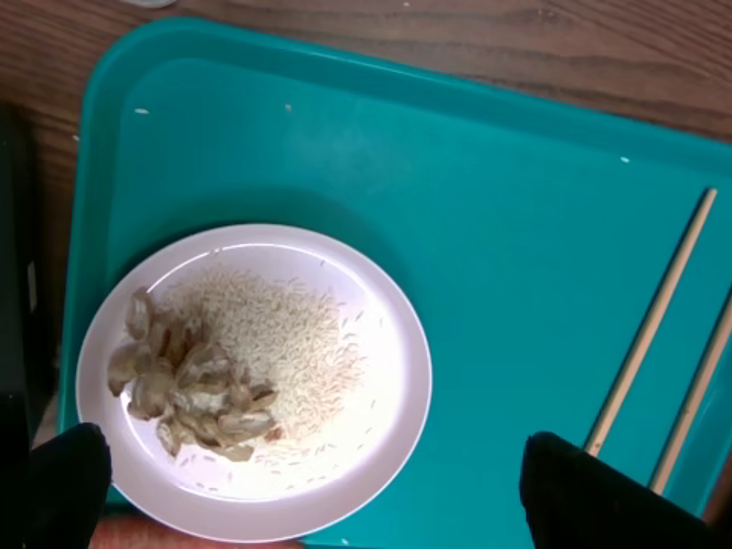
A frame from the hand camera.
If you covered the half of the photo that doesn't show the part of the teal serving tray at pixel (514, 197), which half would stay visible, right or left?
right
For the slowest grab of the white bowl at pixel (218, 513), should the gripper parked at the right or left edge of the picture be used?
right
If I pad the canvas so the white bowl at pixel (218, 513) ends up centred, which side needs the extra padding, right or left?
left
